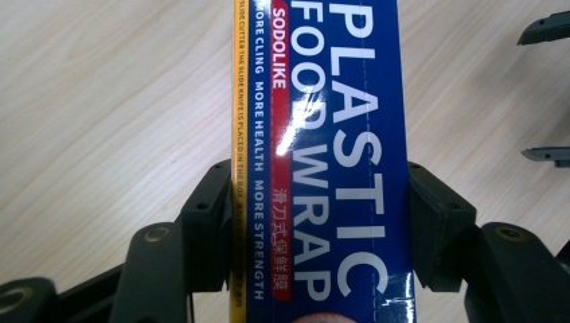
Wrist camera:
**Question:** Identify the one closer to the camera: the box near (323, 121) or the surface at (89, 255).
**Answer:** box near (323, 121)

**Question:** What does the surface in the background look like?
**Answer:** It is a pale surface with a light wood grain pattern.

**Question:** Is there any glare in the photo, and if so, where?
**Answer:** Yes, on the glossy blue packaging

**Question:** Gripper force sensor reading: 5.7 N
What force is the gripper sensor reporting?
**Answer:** 5.7 N

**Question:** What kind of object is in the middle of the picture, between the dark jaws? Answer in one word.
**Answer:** Box

